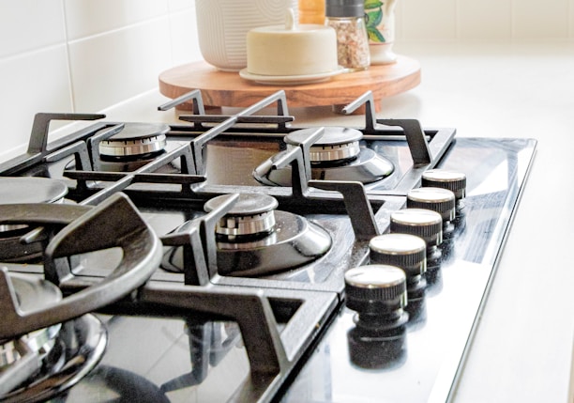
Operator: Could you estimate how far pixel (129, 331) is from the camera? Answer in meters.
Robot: 0.980 meters from the camera.
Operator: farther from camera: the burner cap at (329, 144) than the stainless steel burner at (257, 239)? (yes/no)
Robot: yes
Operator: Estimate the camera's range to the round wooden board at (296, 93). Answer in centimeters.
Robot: About 164.2 centimeters.
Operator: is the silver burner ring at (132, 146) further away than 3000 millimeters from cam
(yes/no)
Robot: no
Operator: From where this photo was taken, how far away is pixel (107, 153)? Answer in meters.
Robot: Somewhere near 1.385 meters.
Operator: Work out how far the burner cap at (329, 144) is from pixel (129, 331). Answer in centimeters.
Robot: It comes to 39.3 centimeters.
